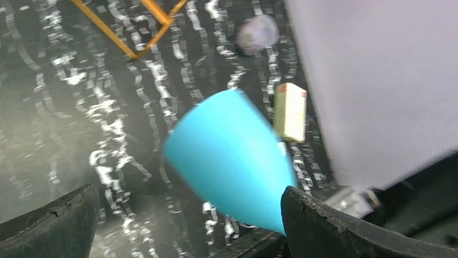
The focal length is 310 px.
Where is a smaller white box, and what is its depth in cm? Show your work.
Pixel: (291, 95)
Edge pixels: (289, 141), (291, 83)
Span in pixels = sqrt((291 - 289)^2 + (141 - 83)^2) = 58 px
Physical span: about 11.9 cm
Distance from the camera = focal length * physical span / span in pixels = 310 * 11.9 / 58 = 63.6 cm
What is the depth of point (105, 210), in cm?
41.0
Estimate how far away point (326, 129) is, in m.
0.729
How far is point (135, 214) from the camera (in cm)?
43.4
